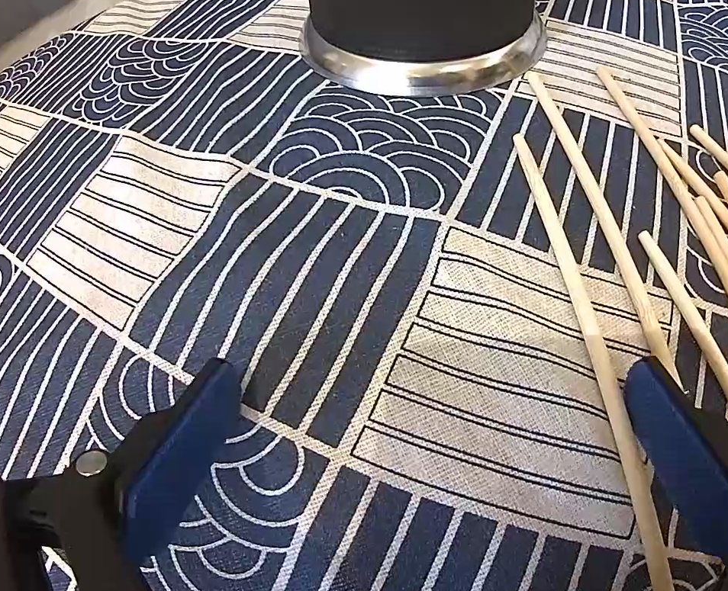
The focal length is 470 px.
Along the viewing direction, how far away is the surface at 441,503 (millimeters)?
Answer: 103
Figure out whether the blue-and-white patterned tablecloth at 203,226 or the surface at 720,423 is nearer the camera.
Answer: surface at 720,423
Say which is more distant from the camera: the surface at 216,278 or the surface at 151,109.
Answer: surface at 151,109
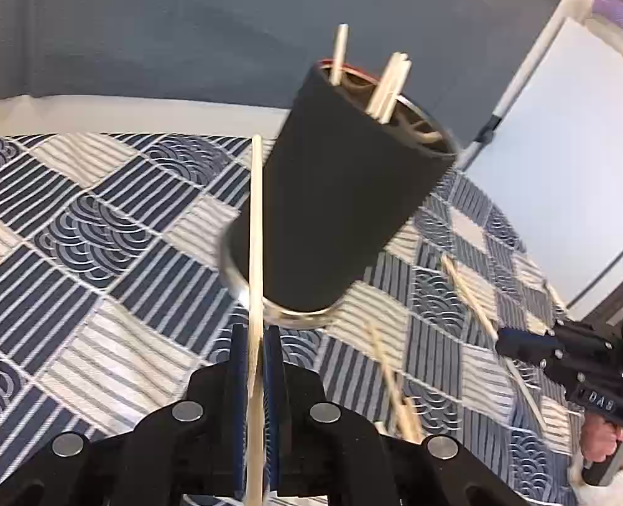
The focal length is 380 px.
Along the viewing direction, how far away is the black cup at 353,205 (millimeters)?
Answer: 214
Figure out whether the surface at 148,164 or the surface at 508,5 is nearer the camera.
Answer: surface at 148,164
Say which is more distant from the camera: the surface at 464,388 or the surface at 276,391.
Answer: surface at 464,388
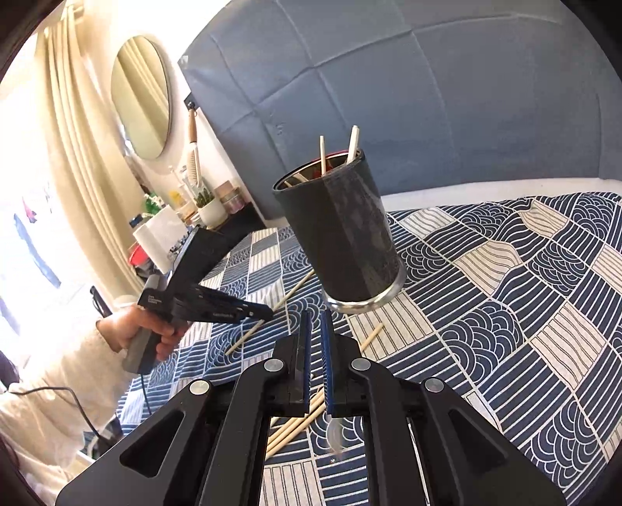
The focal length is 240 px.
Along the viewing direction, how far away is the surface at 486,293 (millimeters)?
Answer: 203
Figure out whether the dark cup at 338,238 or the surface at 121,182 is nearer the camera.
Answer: dark cup at 338,238
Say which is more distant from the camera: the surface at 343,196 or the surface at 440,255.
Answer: surface at 440,255
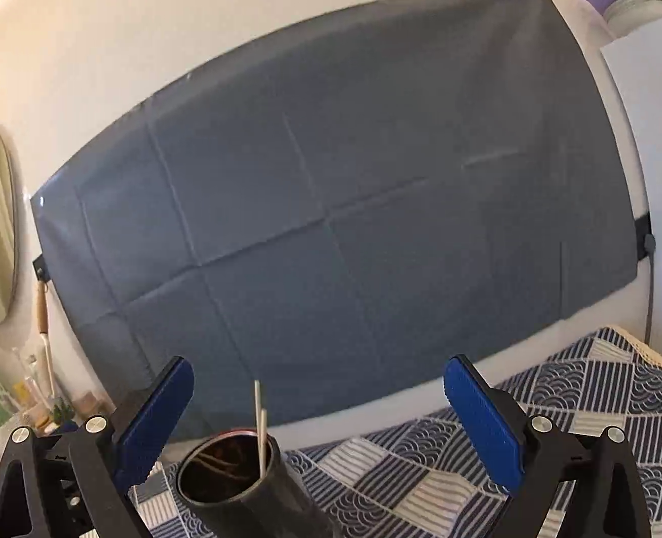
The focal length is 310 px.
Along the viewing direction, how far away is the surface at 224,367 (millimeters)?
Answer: 478
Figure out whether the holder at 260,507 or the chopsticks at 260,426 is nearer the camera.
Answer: holder
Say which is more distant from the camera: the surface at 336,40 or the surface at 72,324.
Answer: surface at 72,324
